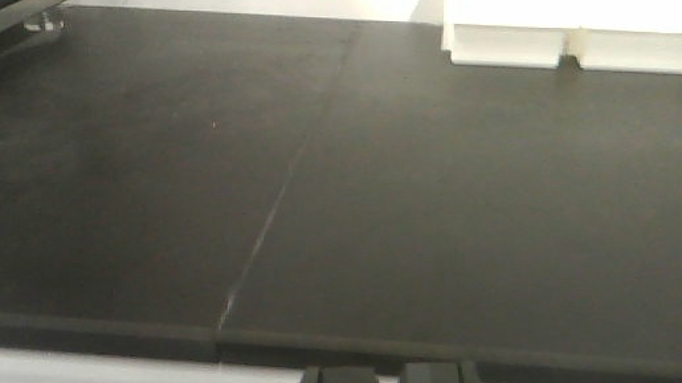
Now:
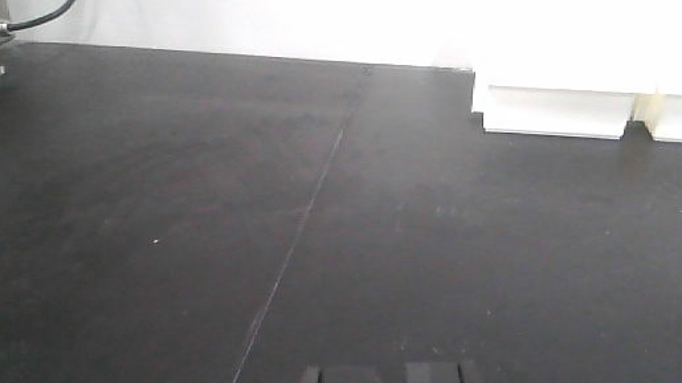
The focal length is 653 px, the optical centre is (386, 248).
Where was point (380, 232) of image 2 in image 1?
[373, 120]
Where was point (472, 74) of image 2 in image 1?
[441, 26]
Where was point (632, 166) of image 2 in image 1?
[562, 84]
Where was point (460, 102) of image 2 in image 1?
[433, 43]
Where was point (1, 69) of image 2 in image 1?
[62, 23]
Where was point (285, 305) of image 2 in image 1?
[309, 157]
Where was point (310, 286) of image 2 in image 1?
[325, 148]
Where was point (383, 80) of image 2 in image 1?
[371, 31]
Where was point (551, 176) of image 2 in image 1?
[500, 90]
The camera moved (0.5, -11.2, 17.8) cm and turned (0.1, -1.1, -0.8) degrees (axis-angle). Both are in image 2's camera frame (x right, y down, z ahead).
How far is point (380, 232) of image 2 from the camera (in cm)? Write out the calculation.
In image 1: (373, 120)
Lens distortion: small
Without the rotation = (373, 120) rotated by (-0.1, 1.1, 0.8) degrees = (387, 121)
Shift in y = 121 - 232 = -111 px
Pixels from centre = 121 - 248 = -127 px
Depth = (focal length * move down - pixels from centre * move ahead) / shift = (653 * (-11.2) - (-127) * 17.8) / (-111) = (-7313.6 - (-2260.6)) / (-111) = -5053 / (-111) = 45.5 cm
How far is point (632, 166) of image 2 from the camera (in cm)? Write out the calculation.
In image 1: (562, 84)
Lens distortion: small
Without the rotation = (562, 84) rotated by (-0.1, 1.1, 0.8) degrees = (578, 87)
Shift in y = 87 - 166 = -79 px
Pixels from centre = 87 - 248 = -161 px
Depth = (focal length * move down - pixels from centre * move ahead) / shift = (653 * (-11.2) - (-161) * 17.8) / (-79) = (-7313.6 - (-2865.8)) / (-79) = -4447.8 / (-79) = 56.3 cm
